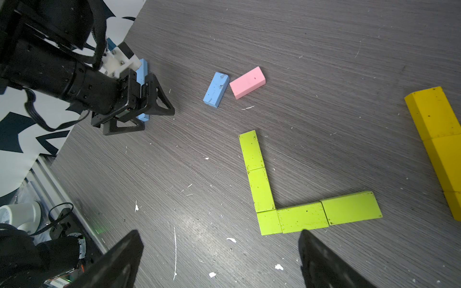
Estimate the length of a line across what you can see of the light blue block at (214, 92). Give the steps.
Real span ≈ 6.4 cm
Edges: (209, 105), (223, 73)
Span in the image = √((223 - 209)² + (105 - 73)²) = 35 px
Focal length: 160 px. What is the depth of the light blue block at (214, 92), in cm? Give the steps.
Depth = focal length · real span / span in the image = 160 · 6.4 / 35 = 29.3 cm
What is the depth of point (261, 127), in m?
0.285
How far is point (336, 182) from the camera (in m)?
0.232
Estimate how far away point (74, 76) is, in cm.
19.8
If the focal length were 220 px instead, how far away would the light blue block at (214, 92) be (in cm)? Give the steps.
Depth = focal length · real span / span in the image = 220 · 6.4 / 35 = 40.2 cm
